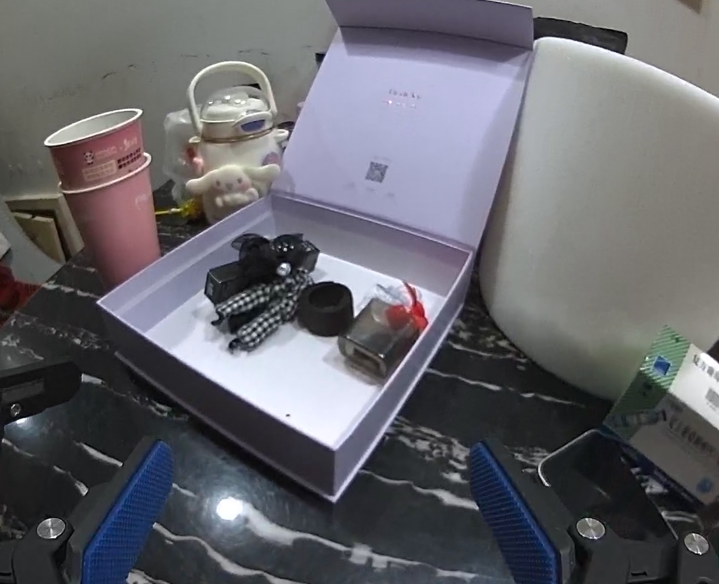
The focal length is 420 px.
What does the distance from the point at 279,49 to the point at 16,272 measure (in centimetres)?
77.7

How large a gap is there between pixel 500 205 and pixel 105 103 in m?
0.768

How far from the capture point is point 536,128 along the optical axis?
30.9 centimetres

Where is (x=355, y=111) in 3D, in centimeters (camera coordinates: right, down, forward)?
(-0.1, -18.6, 40.2)

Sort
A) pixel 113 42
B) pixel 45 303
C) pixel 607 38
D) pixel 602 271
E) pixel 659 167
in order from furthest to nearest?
pixel 113 42 → pixel 45 303 → pixel 607 38 → pixel 602 271 → pixel 659 167

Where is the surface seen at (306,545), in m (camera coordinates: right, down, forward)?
(-0.028, 0.143, 0.204)

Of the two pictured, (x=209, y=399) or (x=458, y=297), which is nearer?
(x=209, y=399)

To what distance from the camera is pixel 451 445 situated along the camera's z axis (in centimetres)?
26.4

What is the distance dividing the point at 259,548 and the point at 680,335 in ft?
1.006

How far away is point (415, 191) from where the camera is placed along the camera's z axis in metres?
0.370

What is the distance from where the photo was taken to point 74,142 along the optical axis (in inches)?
9.57

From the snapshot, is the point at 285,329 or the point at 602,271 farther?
the point at 285,329

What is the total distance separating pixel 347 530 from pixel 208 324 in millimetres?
212

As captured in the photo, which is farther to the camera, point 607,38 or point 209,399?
point 607,38

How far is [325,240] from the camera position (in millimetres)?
426

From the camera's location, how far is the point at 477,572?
192 mm

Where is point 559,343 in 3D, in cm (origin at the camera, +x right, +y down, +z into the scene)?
(16.1, 3.8, 30.4)

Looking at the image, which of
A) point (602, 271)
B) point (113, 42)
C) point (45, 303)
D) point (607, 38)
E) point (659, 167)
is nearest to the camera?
point (659, 167)

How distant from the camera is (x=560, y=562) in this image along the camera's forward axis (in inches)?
2.44

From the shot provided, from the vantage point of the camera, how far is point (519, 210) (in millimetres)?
329

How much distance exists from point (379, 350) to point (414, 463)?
8.1 centimetres

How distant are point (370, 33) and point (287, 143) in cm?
16.3

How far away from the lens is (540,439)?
0.268m
